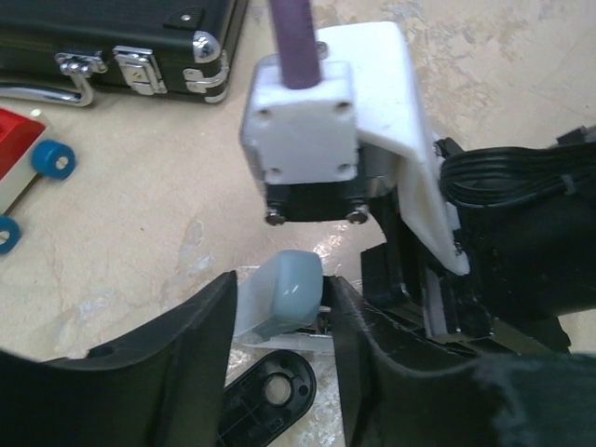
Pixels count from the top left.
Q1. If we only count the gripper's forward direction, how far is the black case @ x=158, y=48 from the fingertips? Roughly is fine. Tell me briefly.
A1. The black case @ x=158, y=48 is 184 millimeters ahead.

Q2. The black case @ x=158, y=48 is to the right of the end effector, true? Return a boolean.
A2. false

